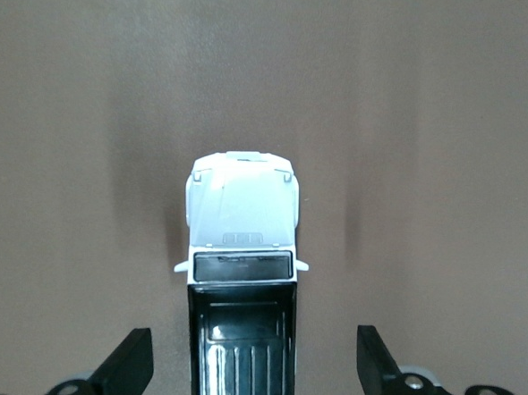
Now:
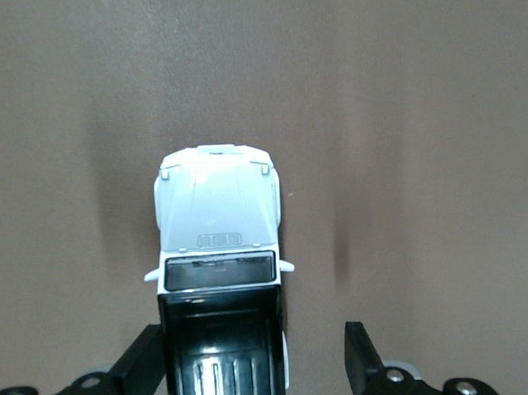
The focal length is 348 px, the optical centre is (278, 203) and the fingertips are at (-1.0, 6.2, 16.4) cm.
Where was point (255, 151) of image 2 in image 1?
[278, 159]
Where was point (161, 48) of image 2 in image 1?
[197, 60]
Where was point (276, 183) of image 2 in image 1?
[296, 190]
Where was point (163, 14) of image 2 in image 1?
[200, 29]
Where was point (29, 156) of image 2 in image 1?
[72, 152]
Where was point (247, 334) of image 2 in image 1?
[264, 324]
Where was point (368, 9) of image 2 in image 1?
[389, 32]
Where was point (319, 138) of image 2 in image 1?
[335, 150]
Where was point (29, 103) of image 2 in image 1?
[74, 103]
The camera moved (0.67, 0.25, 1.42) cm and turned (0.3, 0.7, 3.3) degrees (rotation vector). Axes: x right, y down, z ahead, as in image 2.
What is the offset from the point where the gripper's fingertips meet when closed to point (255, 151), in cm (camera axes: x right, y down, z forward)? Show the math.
Match in image 1: (278, 159)
Lens distortion: small
Corrected for the turn = (278, 159) rotated by (-0.3, -0.7, -3.3) degrees = (271, 161)
Parallax in x = 271 - 255 = 16 px
Pixels from centre = 271 - 278 = -7 px
Depth = (focal length × move right - pixels from centre × move ahead) / parallax = (348 × 0.67 - (-7) × 1.42) / 16 = (233.16 - (-9.94)) / 16 = 243.1 / 16 = 15.2 cm
Right of the camera = (x - centre x) × depth / focal length = (255 - 278) × 15.2 / 348 = -1.0 cm
Down from the camera = (y - centre y) × depth / focal length = (151 - 203) × 15.2 / 348 = -2.3 cm
Offset = (right, down, depth) - fingertips = (-1.0, -2.3, 15.2) - (-1.0, 6.2, 16.4) = (0.0, -8.5, -1.2) cm
Between the fingers? no
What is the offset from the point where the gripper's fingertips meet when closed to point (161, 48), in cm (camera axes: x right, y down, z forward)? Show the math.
Match in image 1: (197, 60)
Lens distortion: small
Corrected for the turn = (197, 60) rotated by (-0.3, -0.7, -3.3) degrees = (185, 67)
Parallax in x = 185 - 161 = 24 px
Pixels from centre = 185 - 278 = -93 px
Depth = (focal length × move right - pixels from centre × move ahead) / parallax = (348 × 0.67 - (-93) × 1.42) / 24 = (233.16 - (-132.06)) / 24 = 365.22 / 24 = 15.2 cm
Right of the camera = (x - centre x) × depth / focal length = (161 - 278) × 15.2 / 348 = -5.1 cm
Down from the camera = (y - centre y) × depth / focal length = (48 - 203) × 15.2 / 348 = -6.8 cm
Offset = (right, down, depth) - fingertips = (-5.1, -6.8, 15.2) - (-1.0, 6.2, 16.4) = (-4.1, -13.0, -1.2) cm
Between the fingers? no
